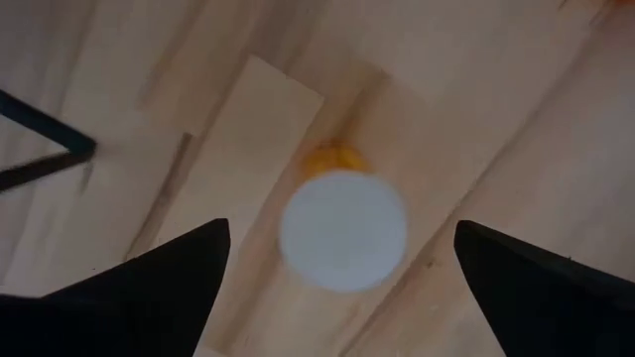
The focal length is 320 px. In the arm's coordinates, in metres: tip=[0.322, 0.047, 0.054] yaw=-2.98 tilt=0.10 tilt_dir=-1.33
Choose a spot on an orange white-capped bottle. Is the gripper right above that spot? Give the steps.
Orange white-capped bottle: at (341, 227)
Spot straight below the gripper: (348, 235)
Error right in the image: about -0.003 m
Error up in the image: about 0.002 m
Image right, in the arm's axes = (cos(yaw), sin(yaw)) = (cos(-2.98), sin(-2.98)) = (-0.987, -0.161)
Image up, in the arm's axes = (-sin(yaw), cos(yaw)) = (0.161, -0.987)
Move = error right * image right + error up * image up = -0.003 * (-0.987, -0.161) + 0.002 * (0.161, -0.987) = (0.003, -0.001) m
Goal = tip + move = (0.322, 0.047) + (0.003, -0.001) = (0.325, 0.046) m
Length of the move = sqrt(0.003^2 + (-0.001)^2) = 0.003 m
Lined up (within 0.02 m)? 0.003 < 0.02, so yes
